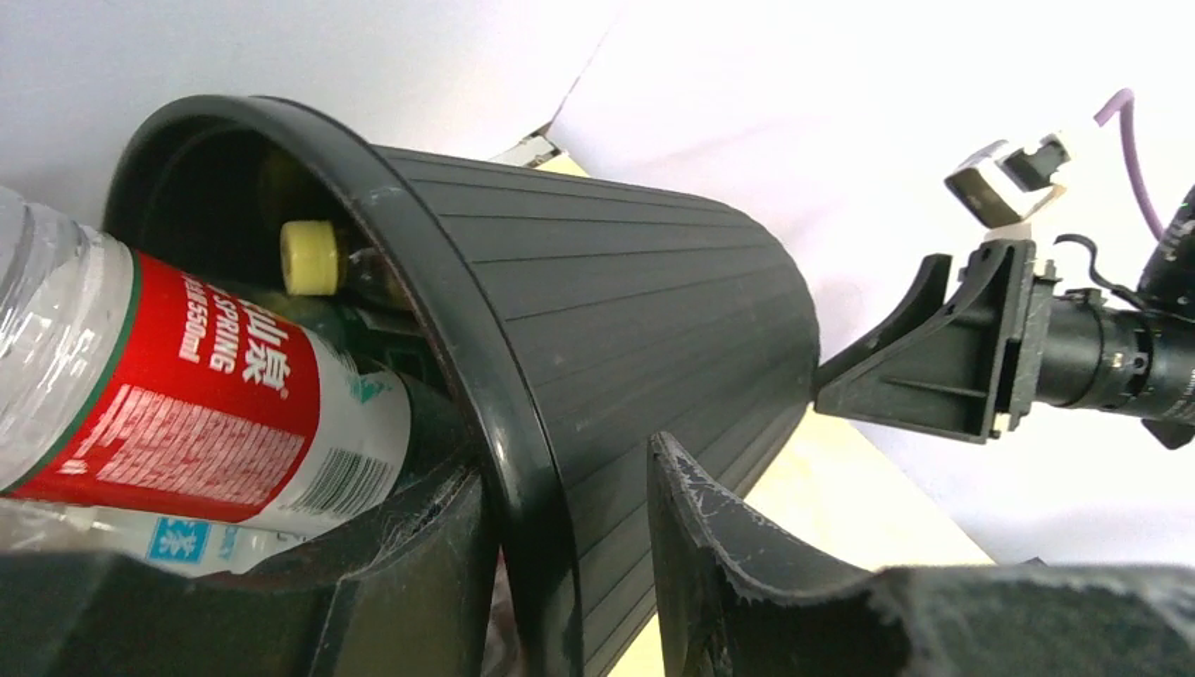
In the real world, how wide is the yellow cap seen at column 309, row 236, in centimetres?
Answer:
roughly 1.7 centimetres
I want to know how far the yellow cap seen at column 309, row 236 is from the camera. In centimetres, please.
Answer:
roughly 19.3 centimetres
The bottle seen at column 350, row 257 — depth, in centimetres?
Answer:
roughly 20.1 centimetres
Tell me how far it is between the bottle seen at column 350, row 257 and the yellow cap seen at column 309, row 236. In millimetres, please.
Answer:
roughly 14 millimetres
